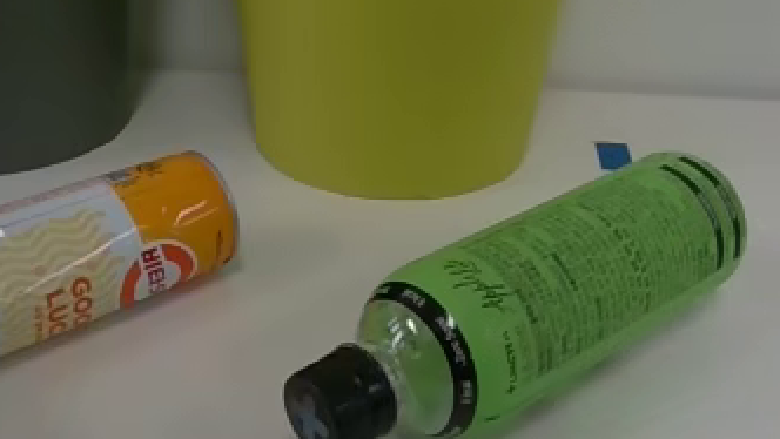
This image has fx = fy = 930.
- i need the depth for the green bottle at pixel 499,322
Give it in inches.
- 11.5 inches from the camera.
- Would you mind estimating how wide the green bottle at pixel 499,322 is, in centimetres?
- About 6.0 centimetres across.
